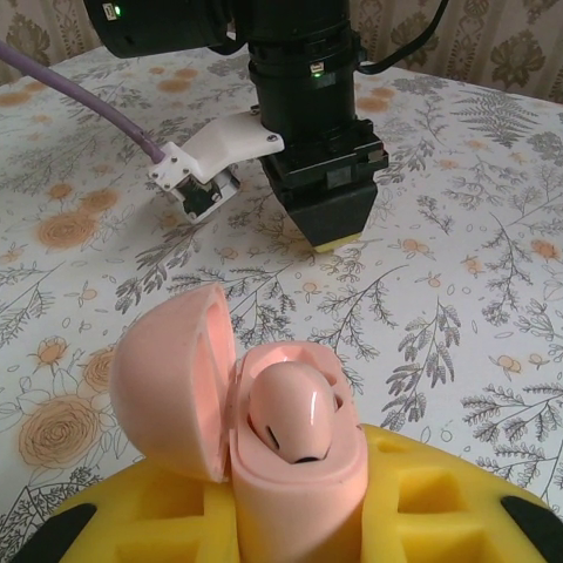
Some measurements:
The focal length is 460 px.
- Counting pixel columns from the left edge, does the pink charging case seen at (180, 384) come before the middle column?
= yes
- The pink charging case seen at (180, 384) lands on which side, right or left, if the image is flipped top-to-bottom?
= left
